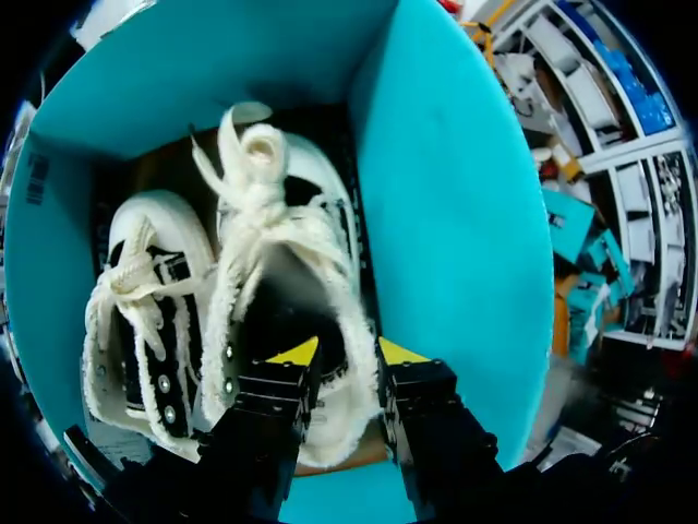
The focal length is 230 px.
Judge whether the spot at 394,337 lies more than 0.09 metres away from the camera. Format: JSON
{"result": true}

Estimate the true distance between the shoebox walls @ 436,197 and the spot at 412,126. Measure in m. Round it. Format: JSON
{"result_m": 0.04}

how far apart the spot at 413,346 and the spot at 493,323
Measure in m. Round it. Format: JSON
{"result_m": 0.07}

